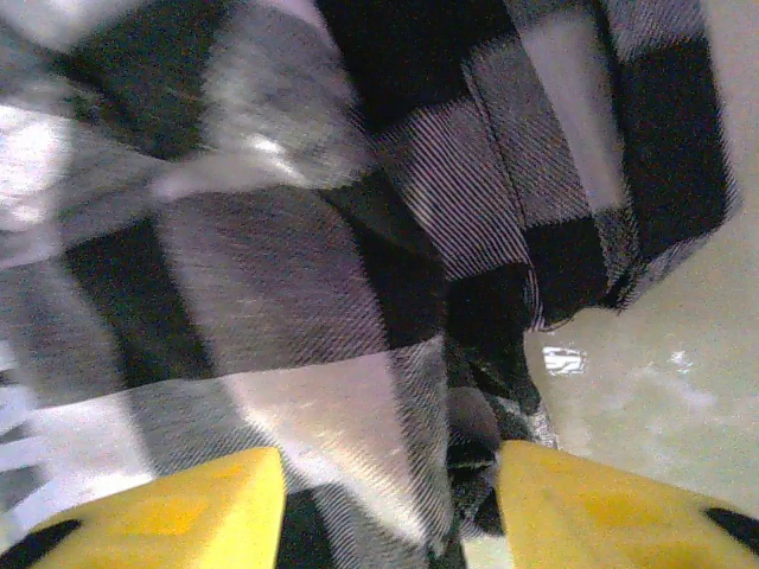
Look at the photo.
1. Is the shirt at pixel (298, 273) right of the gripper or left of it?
Easy: left.
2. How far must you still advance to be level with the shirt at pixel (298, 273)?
That'd be 1.6 centimeters.
